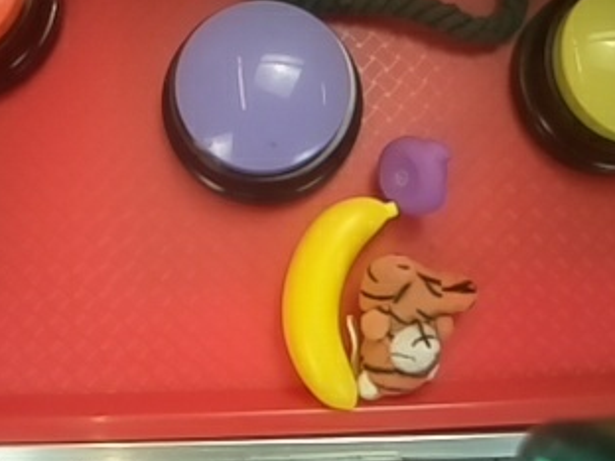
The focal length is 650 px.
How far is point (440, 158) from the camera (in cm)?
26.5
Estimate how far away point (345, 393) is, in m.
0.274
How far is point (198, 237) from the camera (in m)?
0.291
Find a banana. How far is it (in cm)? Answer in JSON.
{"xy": [324, 300], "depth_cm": 27.0}
